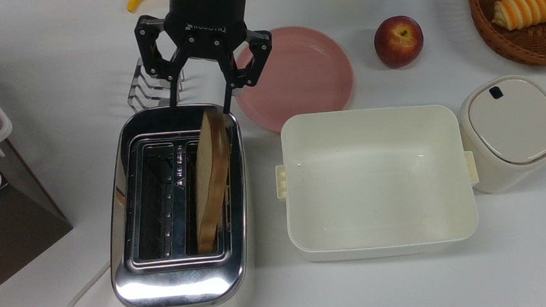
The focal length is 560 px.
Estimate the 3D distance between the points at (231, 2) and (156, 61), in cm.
11.7
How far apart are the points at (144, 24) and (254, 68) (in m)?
0.121
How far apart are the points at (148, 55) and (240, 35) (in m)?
0.099
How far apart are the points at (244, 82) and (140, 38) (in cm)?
11.8
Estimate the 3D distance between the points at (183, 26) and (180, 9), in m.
0.034
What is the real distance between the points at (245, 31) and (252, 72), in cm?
4.5
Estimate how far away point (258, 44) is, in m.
0.588
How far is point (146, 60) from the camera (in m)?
0.586
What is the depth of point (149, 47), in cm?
57.7
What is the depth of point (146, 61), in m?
0.587
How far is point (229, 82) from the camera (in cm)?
60.8
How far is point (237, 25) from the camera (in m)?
0.569
